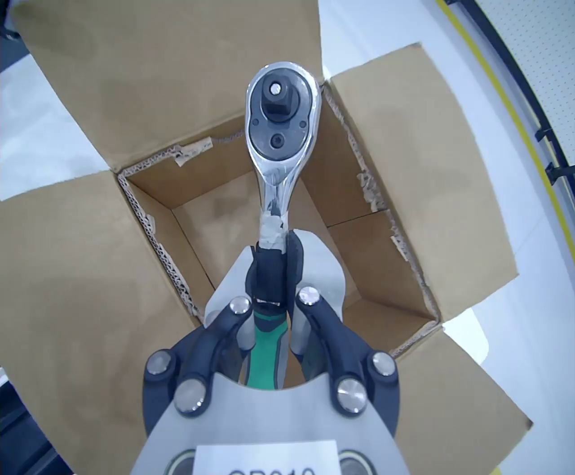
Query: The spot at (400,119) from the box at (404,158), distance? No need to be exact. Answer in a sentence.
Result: The vector from the spot at (400,119) to the box at (404,158) has a length of 2 inches.
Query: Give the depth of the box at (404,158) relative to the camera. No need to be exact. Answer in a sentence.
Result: The box at (404,158) sits 10 inches from the camera.
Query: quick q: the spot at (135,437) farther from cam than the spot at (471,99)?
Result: No.
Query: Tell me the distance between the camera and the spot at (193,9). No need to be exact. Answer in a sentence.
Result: From the viewpoint of this photo, the spot at (193,9) is 6 inches away.
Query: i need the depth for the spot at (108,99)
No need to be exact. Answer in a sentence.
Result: The camera is separated from the spot at (108,99) by 6 inches.
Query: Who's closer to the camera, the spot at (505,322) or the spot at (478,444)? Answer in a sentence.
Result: Of the spot at (505,322) and the spot at (478,444), nearest the camera position is the spot at (478,444).
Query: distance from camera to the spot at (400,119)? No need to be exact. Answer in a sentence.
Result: The depth at the spot at (400,119) is 10 inches.
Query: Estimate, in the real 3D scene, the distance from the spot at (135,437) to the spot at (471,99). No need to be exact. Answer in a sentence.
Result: The real-world distance between the spot at (135,437) and the spot at (471,99) is approximately 83 inches.
